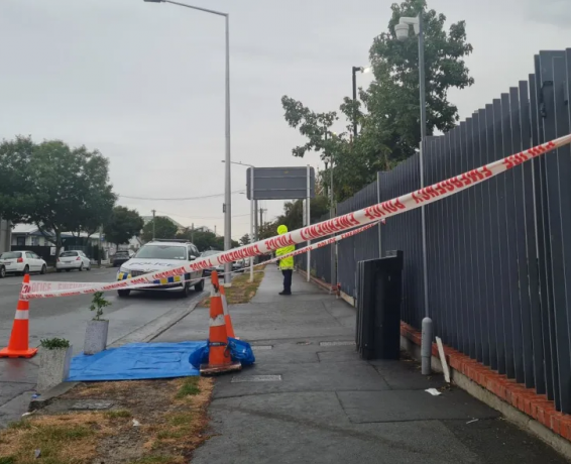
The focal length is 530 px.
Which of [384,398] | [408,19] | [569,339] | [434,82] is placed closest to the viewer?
[569,339]

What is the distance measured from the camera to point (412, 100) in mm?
18555

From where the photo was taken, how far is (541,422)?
3648 mm

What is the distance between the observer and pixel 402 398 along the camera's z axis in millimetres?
4865

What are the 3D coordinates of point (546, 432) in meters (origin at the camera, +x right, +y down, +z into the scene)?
(1.77, 1.36, 3.64)

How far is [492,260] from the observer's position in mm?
4593

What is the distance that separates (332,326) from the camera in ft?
31.1

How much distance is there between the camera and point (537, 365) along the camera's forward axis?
3.83 meters

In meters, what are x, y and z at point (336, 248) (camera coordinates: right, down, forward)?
(1.44, 0.47, 15.16)

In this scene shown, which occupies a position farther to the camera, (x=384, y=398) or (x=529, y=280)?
(x=384, y=398)

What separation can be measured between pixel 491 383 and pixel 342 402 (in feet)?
4.20

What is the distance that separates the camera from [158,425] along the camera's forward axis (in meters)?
4.29

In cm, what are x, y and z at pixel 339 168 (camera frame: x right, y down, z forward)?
(196, -229, 1941)

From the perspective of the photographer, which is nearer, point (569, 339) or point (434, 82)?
point (569, 339)

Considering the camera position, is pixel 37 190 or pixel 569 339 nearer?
pixel 569 339

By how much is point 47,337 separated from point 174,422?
5.32m

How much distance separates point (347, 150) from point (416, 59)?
3985mm

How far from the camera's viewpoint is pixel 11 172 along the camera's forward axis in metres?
38.0

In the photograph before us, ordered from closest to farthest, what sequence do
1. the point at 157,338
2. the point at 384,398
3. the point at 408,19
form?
the point at 384,398 → the point at 157,338 → the point at 408,19

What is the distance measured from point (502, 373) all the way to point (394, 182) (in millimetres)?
3956

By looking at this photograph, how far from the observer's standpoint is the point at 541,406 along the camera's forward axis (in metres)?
3.65

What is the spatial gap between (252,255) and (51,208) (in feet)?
125

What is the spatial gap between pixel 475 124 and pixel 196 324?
22.8ft
